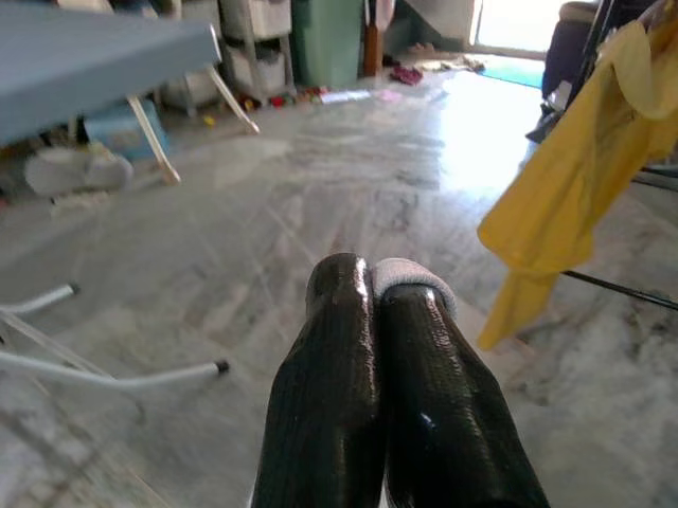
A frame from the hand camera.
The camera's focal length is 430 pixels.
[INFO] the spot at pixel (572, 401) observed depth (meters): 0.928
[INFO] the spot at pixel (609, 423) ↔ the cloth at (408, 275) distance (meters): 1.031
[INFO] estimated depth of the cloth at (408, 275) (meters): 0.087
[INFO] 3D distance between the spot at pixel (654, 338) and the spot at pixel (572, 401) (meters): 0.334
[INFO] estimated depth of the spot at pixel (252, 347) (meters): 1.036
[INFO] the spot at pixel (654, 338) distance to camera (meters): 1.073
